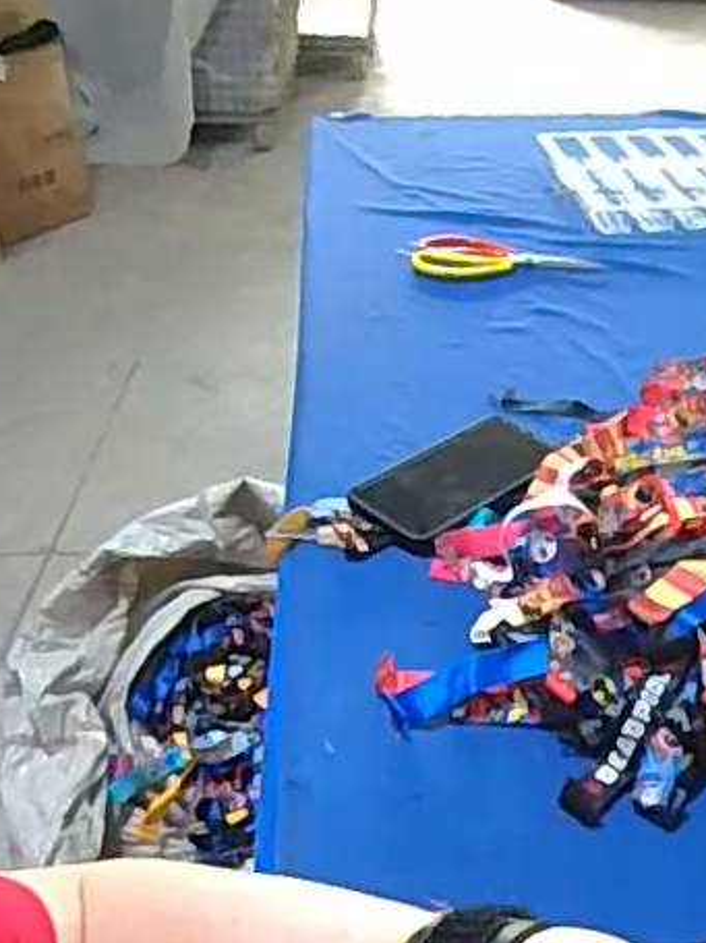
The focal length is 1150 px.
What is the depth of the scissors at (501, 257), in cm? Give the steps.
Opposite edges: (409, 262), (595, 262)
Physical size across the line of sight ≈ 20.6 cm
Size in the image = 595 - 409 = 186 px
Depth = focal length × physical size / size in the image = 1150 × 20.6 / 186 = 127.4 cm
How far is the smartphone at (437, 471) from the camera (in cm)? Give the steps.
Opposite edges: (372, 524), (538, 437)
Physical size across the line of sight ≈ 13.8 cm
Size in the image = √((538 - 372)² + (524 - 437)²) = 187 px
Depth = focal length × physical size / size in the image = 1150 × 13.8 / 187 = 84.9 cm
